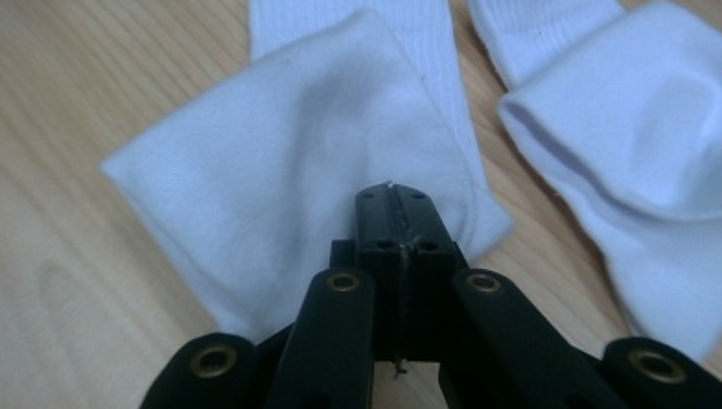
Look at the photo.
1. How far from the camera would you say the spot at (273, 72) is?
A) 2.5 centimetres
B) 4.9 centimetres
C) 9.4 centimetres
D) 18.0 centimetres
C)
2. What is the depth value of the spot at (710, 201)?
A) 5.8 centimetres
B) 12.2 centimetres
B)
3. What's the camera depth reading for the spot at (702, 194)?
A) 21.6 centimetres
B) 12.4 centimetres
B)
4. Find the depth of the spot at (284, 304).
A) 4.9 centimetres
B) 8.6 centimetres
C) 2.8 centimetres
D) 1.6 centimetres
B)
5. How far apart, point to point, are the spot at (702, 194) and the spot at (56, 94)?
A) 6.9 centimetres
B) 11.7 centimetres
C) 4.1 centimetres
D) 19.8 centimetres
D)
